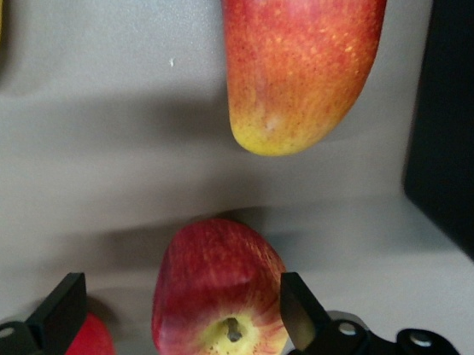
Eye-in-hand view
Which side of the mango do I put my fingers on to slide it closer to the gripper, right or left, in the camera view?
right
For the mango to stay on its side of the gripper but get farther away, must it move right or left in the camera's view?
right
